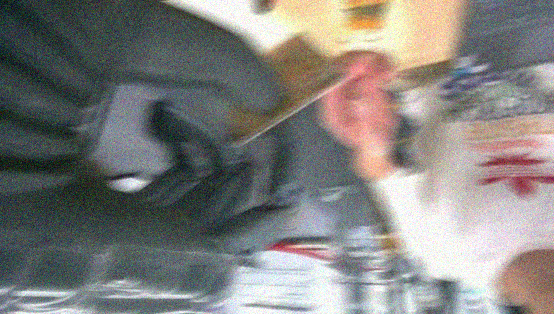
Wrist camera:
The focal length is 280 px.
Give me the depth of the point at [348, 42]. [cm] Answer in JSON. {"value_cm": 41.8}
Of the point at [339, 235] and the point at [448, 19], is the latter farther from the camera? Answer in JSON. {"value": false}
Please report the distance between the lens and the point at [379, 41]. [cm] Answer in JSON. {"value_cm": 41.4}
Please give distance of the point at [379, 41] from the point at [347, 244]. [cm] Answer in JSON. {"value_cm": 253.3}
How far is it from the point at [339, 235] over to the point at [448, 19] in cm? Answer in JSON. {"value_cm": 256.2}
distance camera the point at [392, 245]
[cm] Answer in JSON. {"value_cm": 193.6}
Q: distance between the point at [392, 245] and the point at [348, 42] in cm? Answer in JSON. {"value_cm": 183.4}
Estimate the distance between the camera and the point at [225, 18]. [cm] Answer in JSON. {"value_cm": 38.9}
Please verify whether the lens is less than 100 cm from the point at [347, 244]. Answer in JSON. {"value": false}
